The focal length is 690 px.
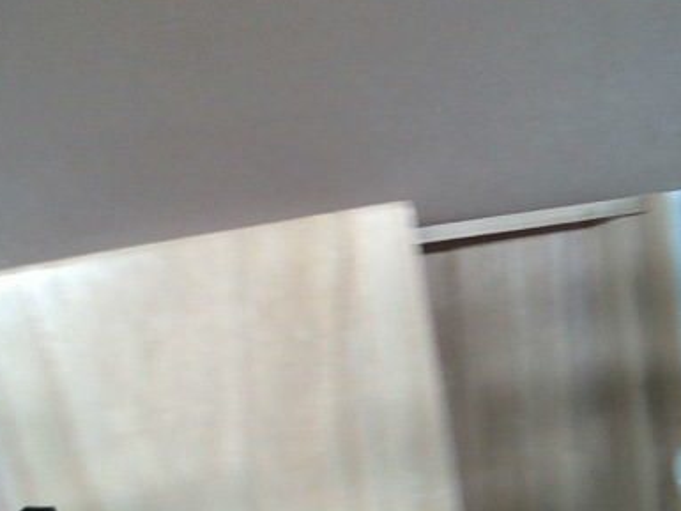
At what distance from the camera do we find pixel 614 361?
0.57 metres

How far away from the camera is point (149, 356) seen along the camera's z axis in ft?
1.06

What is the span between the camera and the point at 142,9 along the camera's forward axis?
54.0 cm

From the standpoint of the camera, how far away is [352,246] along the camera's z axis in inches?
13.18

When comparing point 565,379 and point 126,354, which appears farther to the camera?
point 565,379

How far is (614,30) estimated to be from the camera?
0.57 metres

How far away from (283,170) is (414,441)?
0.906ft

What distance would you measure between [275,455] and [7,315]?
146 mm

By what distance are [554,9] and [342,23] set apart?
6.71 inches

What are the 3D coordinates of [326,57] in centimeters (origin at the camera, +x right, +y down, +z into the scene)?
(-1.2, -15.6, 55.1)

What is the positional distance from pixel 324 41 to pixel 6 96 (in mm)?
254

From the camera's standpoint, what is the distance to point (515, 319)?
561mm

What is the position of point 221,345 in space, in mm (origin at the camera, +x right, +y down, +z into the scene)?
(-57, 44, 327)

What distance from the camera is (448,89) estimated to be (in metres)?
0.56

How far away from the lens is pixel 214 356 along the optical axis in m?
0.33

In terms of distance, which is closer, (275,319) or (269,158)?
(275,319)

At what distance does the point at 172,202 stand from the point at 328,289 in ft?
0.82

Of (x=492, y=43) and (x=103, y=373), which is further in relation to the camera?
(x=492, y=43)

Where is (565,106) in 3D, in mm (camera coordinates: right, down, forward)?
(179, -118, 566)

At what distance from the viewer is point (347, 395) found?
0.33m

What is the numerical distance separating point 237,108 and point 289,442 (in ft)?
1.00
